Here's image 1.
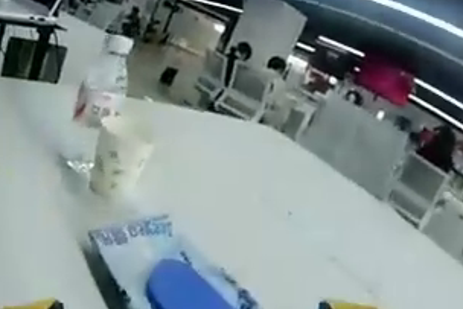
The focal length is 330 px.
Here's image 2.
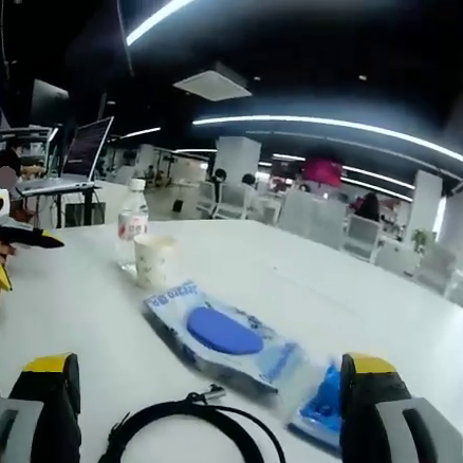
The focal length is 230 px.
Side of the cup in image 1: left.
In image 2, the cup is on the left.
